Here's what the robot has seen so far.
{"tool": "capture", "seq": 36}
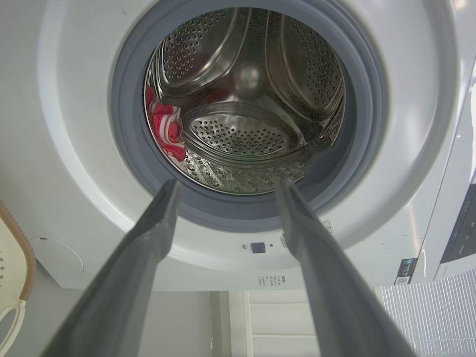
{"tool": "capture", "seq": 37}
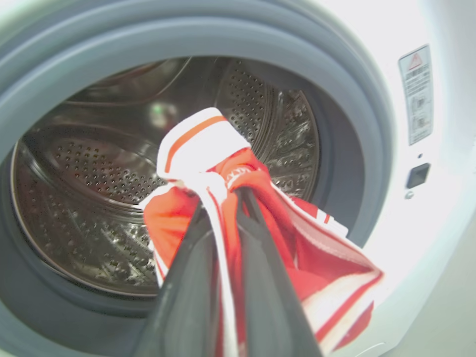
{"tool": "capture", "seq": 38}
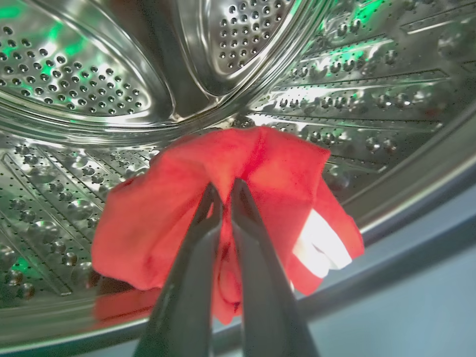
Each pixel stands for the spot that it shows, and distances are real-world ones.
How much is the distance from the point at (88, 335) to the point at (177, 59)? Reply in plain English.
Straight-line distance, the point at (88, 335) to the point at (177, 59): 32 centimeters.

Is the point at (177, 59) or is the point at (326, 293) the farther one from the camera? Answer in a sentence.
Comparing how far the point at (177, 59) and the point at (326, 293) are from the camera, the farther is the point at (177, 59).

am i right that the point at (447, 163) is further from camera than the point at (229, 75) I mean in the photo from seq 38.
no

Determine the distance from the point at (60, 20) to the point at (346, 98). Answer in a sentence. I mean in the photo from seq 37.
distance from the point at (60, 20) to the point at (346, 98) is roughly 17 centimeters

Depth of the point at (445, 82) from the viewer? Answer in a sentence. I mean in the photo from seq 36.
Measured from the camera, the point at (445, 82) is 25 centimeters away.

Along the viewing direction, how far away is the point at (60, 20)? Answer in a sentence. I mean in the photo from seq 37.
The camera is separated from the point at (60, 20) by 10 centimeters.

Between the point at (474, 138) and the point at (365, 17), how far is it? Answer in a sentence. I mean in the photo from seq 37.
distance from the point at (365, 17) to the point at (474, 138) is roughly 16 centimeters

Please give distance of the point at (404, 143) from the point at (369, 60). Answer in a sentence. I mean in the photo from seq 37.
Between the point at (404, 143) and the point at (369, 60), the distance is 9 centimeters.

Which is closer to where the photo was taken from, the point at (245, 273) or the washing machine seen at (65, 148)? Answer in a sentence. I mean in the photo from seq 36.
Comparing the point at (245, 273) and the washing machine seen at (65, 148), the smaller distance from the camera belongs to the washing machine seen at (65, 148).

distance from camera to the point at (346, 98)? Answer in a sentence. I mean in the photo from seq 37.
Seen from the camera, the point at (346, 98) lies at a depth of 17 centimeters.

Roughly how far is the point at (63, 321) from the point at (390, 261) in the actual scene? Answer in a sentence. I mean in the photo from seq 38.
Taking depth into account, the point at (63, 321) and the point at (390, 261) are 19 centimeters apart.

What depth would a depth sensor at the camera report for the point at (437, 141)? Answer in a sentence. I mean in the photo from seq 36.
The distance from the camera to the point at (437, 141) is 28 centimeters.

